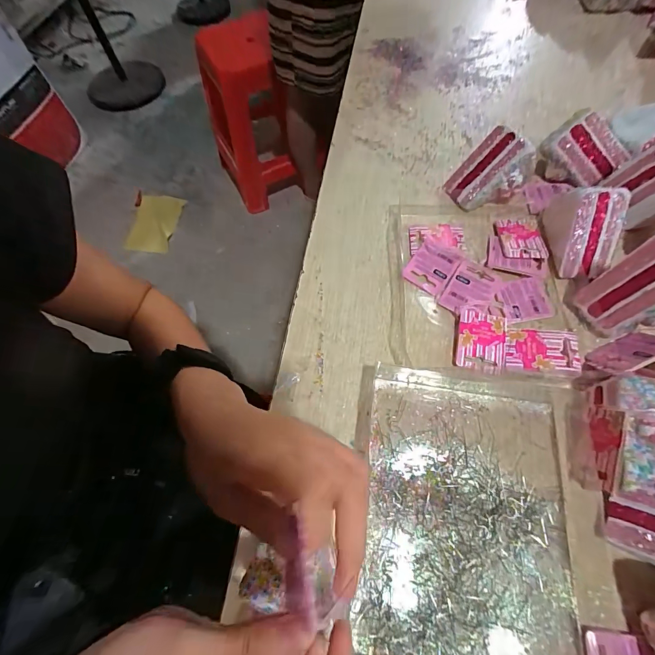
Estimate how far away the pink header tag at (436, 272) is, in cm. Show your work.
Opposite edges: (455, 249), (426, 293)
Physical span ≈ 5.6 cm
Span in pixels = √((455 − 426)² + (293 − 249)²) = 53 px
Focal length ≈ 340 px
Depth = focal length × physical span / span in pixels = 340 × 5.6 / 53 = 35.9 cm
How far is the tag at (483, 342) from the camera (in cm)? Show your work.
Opposite edges: (480, 305), (480, 369)
Physical span ≈ 6.1 cm
Span in pixels = 369 − 305 = 64 px
Depth = focal length × physical span / span in pixels = 340 × 6.1 / 64 = 32.4 cm
